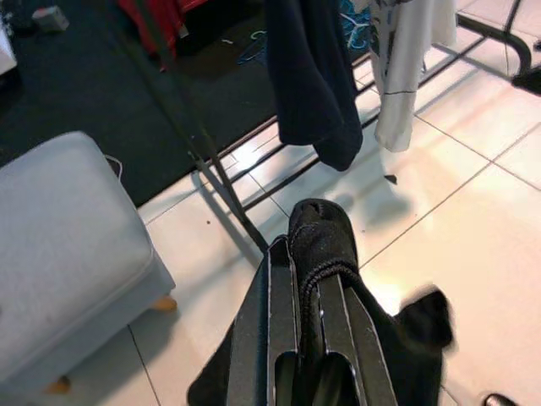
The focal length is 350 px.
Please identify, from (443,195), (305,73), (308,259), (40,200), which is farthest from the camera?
(443,195)

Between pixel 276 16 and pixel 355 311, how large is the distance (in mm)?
527

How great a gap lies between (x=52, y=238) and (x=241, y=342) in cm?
76.2

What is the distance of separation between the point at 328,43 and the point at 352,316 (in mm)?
611

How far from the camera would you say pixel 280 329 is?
0.068 meters

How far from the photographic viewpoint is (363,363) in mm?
63

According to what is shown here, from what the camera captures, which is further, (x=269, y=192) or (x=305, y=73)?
(x=269, y=192)

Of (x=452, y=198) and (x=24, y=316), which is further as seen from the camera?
(x=452, y=198)

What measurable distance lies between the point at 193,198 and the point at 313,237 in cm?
108.0

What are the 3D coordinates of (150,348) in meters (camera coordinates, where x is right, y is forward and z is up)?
(-0.320, 0.883, -0.383)

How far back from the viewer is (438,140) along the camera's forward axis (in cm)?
106.9

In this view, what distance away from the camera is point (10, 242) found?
0.704m

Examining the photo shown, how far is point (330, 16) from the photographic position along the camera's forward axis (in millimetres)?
593

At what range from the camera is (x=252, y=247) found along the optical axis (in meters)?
0.976

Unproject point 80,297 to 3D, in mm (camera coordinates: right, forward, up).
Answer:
(-347, 613, -174)

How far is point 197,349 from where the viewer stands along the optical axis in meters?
0.855

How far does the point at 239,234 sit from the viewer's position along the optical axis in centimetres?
101.0

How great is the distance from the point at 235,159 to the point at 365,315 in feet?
3.787

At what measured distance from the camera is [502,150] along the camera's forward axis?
3.313 ft

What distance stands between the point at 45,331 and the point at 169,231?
0.507 metres

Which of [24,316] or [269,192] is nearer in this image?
[24,316]

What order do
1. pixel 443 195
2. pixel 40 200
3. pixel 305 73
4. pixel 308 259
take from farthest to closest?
1. pixel 443 195
2. pixel 40 200
3. pixel 305 73
4. pixel 308 259

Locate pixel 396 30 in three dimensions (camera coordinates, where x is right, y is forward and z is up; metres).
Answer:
(0.229, 0.641, 0.318)
